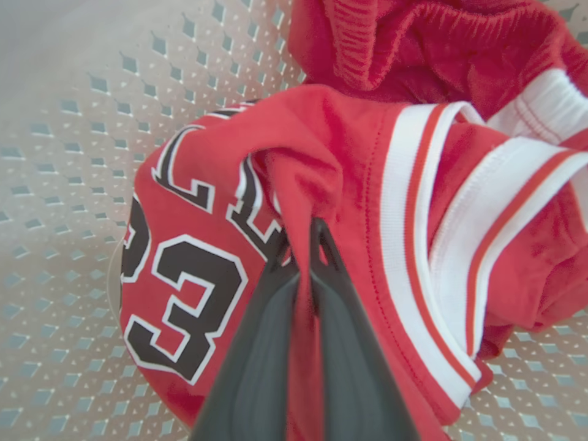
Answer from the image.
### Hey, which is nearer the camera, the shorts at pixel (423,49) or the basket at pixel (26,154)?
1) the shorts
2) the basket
2) the basket

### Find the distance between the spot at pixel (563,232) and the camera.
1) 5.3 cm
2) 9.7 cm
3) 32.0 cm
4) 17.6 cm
2) 9.7 cm

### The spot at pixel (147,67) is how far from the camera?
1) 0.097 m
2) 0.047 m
1) 0.097 m

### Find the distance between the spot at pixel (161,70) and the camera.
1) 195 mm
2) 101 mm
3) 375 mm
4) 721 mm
2) 101 mm

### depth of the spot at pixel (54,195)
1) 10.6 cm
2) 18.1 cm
1) 10.6 cm

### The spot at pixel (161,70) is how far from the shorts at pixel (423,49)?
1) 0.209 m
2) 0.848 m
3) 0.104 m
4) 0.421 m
3) 0.104 m

